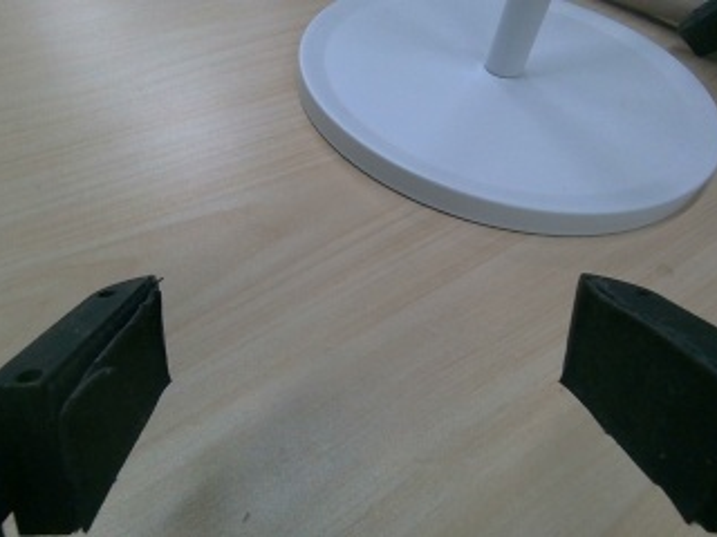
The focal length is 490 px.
Report the depth value at the spot at pixel 173,164. Use m. That's 0.200 metres.
Report the depth value at the spot at pixel 216,383. Use m. That's 0.145 metres.
Report the depth value at the spot at pixel 115,345. Use m. That's 0.072 metres.
Report the depth value at the spot at pixel 482,390. Use m. That's 0.156 metres.
